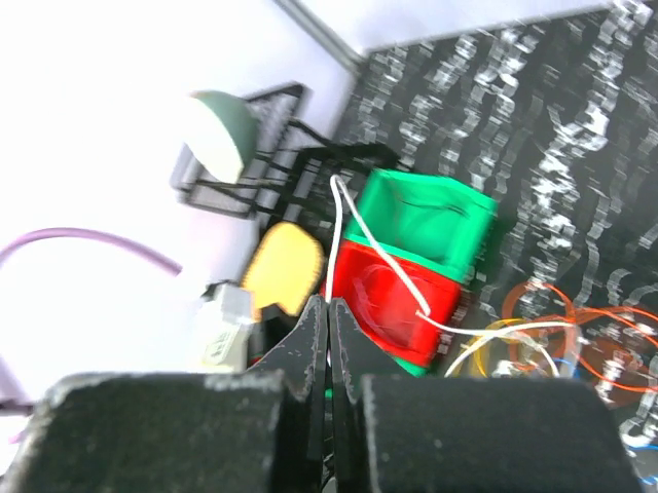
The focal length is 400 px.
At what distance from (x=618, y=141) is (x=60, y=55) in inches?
31.28

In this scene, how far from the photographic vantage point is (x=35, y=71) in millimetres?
601

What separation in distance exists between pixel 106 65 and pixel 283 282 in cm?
47.5

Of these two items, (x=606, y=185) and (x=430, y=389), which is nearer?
(x=430, y=389)

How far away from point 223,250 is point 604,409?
874 millimetres

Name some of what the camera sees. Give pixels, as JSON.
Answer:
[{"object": "thin white cable", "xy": [366, 233]}]

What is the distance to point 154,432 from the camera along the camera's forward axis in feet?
0.101

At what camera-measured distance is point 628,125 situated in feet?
1.569

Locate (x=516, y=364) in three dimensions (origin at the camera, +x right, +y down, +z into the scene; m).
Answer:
(0.219, 0.135, 0.478)

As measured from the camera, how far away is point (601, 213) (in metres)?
0.467

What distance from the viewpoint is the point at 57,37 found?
1.987ft

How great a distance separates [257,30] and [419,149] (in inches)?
16.07

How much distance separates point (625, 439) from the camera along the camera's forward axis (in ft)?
1.273

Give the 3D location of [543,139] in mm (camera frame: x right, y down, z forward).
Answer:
(288, -153, 546)

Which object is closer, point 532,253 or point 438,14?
point 532,253

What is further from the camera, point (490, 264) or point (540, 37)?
point (540, 37)

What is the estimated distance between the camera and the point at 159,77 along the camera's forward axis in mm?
705

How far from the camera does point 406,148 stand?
71.8 centimetres
